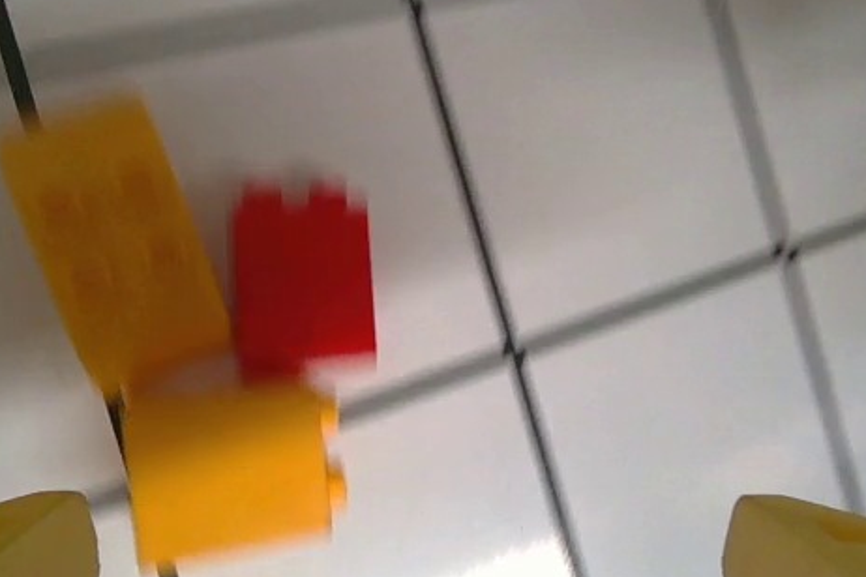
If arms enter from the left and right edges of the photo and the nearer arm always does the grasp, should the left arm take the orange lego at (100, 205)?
Yes
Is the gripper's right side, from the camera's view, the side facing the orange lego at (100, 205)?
No
